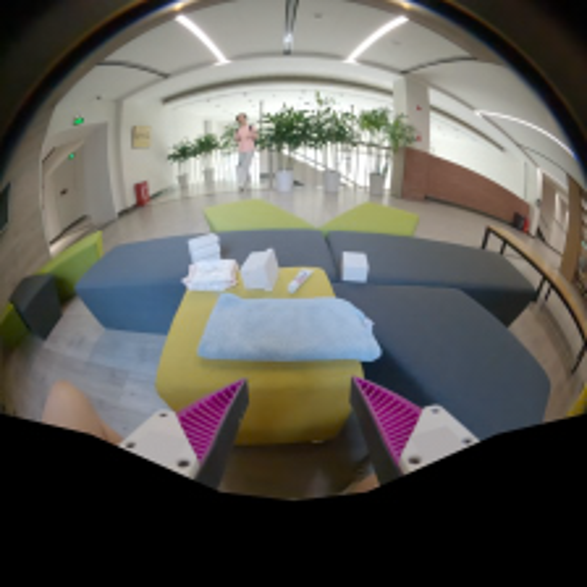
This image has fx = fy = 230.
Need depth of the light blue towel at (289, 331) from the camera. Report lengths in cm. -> Looks like 46.4 centimetres.
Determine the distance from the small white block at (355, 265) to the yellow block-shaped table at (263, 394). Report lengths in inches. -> approx 19.5 inches
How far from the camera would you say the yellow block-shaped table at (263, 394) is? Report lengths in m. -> Roughly 0.395 metres.
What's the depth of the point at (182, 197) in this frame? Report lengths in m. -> Somewhere near 4.401 metres.
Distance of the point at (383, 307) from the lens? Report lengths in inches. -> I'd estimate 24.5 inches.
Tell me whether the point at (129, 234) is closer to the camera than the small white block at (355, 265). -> No.
